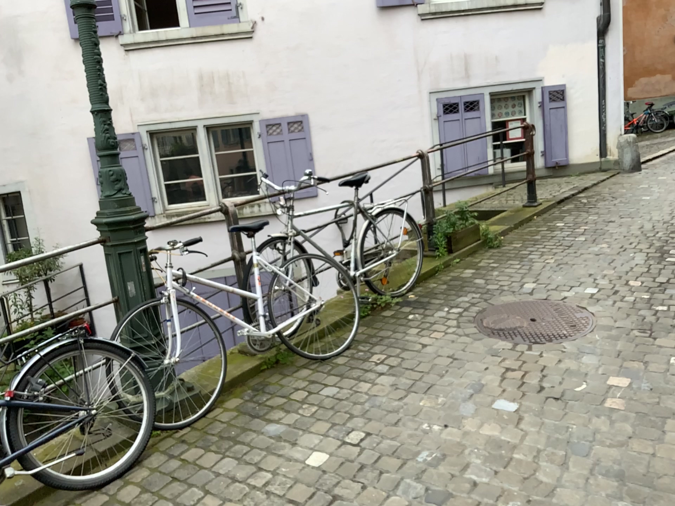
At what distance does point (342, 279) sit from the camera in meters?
4.07

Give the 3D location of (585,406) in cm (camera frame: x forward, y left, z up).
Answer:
(256, -115, -69)

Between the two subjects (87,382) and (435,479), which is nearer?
(435,479)

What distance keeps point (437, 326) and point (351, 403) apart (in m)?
1.02

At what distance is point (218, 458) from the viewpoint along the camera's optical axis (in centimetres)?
257

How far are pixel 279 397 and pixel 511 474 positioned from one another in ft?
4.26

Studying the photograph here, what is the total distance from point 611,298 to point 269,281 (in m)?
2.21

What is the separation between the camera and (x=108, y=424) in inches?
111

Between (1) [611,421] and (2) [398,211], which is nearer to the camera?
(1) [611,421]

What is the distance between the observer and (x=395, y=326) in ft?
12.4

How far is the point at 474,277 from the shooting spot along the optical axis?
4.51 metres

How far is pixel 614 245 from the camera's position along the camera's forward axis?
4.72 meters

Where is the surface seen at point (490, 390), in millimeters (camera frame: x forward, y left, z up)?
(2805, -785, -677)

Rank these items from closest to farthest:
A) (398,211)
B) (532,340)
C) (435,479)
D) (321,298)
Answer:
(435,479) < (532,340) < (321,298) < (398,211)

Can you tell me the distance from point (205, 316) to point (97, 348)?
25.1 inches

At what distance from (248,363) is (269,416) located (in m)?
0.62

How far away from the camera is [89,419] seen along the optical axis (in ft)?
8.21

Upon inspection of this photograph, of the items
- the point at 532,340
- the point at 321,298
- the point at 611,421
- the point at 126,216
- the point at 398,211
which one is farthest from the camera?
the point at 398,211

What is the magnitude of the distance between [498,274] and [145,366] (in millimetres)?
2840

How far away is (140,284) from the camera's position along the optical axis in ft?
9.45

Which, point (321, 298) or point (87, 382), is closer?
point (87, 382)

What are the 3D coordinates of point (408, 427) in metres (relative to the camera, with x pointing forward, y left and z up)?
(2.60, -0.35, -0.80)

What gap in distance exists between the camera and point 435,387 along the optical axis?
2914mm
